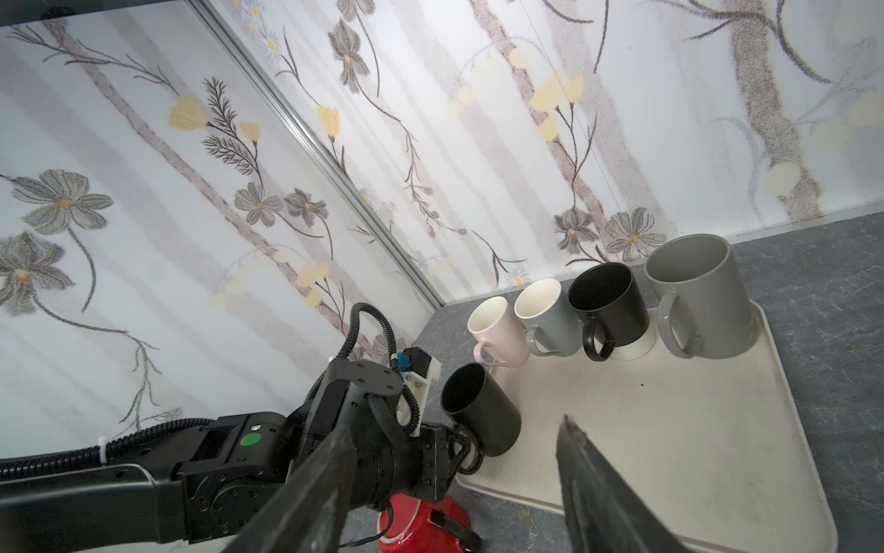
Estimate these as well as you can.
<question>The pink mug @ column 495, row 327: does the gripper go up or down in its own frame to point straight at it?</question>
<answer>down</answer>
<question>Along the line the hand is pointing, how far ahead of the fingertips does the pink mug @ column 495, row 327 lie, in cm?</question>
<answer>35.5 centimeters</answer>
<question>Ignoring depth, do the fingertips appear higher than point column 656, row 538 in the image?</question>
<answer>yes</answer>
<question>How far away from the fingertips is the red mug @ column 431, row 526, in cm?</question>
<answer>34.7 centimeters</answer>
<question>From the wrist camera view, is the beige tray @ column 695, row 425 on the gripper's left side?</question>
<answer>no</answer>
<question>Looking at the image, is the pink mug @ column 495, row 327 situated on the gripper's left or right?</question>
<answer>right</answer>
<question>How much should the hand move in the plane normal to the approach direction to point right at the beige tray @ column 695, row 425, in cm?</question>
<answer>right: 25.4 centimeters, down: 19.3 centimeters</answer>
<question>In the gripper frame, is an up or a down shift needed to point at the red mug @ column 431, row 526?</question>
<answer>down</answer>
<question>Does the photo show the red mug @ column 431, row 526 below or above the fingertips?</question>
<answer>below</answer>
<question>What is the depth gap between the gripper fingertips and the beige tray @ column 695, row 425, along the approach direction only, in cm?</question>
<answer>16.2 centimeters</answer>
